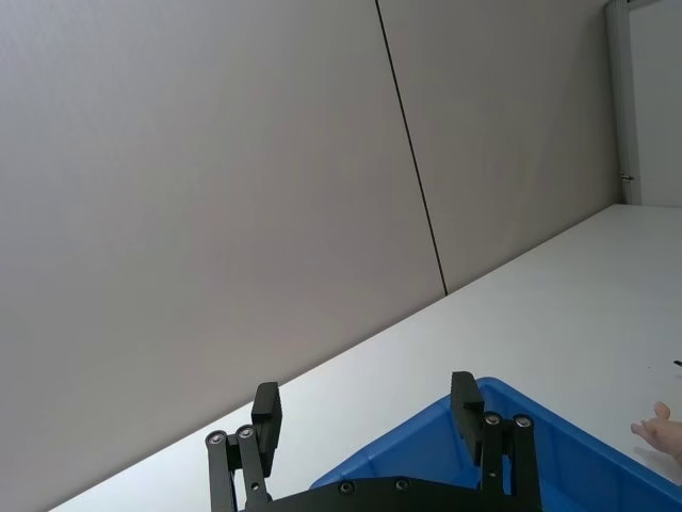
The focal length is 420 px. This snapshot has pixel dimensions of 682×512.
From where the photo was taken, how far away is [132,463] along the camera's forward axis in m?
0.472

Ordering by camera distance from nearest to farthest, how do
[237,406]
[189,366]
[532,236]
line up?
[189,366] → [237,406] → [532,236]

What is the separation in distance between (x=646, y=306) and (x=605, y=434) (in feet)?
0.716

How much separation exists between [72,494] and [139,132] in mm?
392

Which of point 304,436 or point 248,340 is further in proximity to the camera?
point 248,340

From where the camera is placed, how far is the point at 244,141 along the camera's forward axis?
19.11 inches

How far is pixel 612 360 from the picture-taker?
42.3 cm

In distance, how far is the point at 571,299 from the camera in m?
0.548

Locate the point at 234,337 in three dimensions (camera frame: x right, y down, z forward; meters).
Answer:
(-0.131, 0.107, 0.510)

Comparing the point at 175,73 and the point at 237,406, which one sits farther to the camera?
the point at 237,406

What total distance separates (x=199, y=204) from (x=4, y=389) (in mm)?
261

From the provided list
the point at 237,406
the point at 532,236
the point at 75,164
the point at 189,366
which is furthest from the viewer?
the point at 532,236

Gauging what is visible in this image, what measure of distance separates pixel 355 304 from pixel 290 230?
0.142 meters

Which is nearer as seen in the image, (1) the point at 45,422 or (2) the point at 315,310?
(1) the point at 45,422

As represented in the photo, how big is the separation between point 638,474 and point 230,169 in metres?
0.444

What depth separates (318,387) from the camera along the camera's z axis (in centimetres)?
51.5

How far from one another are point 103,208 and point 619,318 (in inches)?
22.92

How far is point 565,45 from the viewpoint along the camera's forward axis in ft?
2.231

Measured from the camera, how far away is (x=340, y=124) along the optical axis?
1.759 ft

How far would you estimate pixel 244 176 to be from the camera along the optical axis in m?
0.491

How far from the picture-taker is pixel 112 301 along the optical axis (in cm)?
44.3

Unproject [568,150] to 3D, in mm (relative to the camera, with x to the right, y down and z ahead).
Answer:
(393, -172, 727)

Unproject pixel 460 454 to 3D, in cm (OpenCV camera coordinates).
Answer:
(9.4, 16.3, 33.1)
